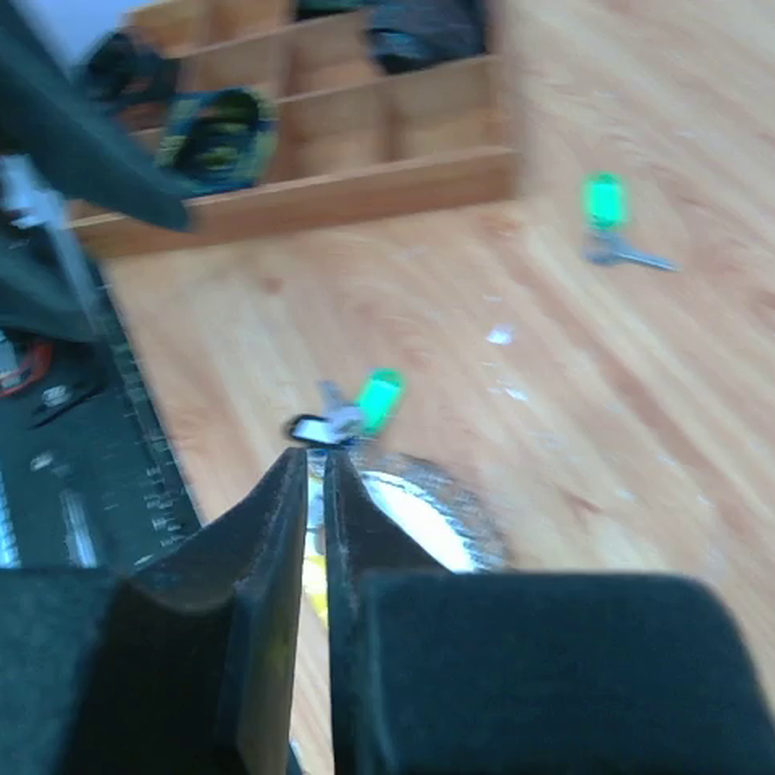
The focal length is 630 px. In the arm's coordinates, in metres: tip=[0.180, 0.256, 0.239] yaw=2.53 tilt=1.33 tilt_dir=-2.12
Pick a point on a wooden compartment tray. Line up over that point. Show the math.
Wooden compartment tray: pixel (373, 144)
Going straight down, the gripper lands at: (441, 593)
Offset right in the image ≈ -0.026 m
Offset up in the image ≈ 0.333 m
Image right, in the arm's axes = (cos(yaw), sin(yaw)) = (cos(2.53), sin(2.53)) = (-0.819, 0.574)
Image up, in the arm's axes = (-sin(yaw), cos(yaw)) = (-0.574, -0.819)
Move = offset right × image right + offset up × image up = -0.026 × (-0.819, 0.574) + 0.333 × (-0.574, -0.819) = (-0.170, -0.288) m
New position = tip + move = (0.180, 0.256) + (-0.170, -0.288) = (0.010, -0.032) m
Length of the move = √((-0.170)² + (-0.288)²) = 0.334 m
Lined up before the move (within 0.02 m)? 0.334 ≥ 0.02, so no
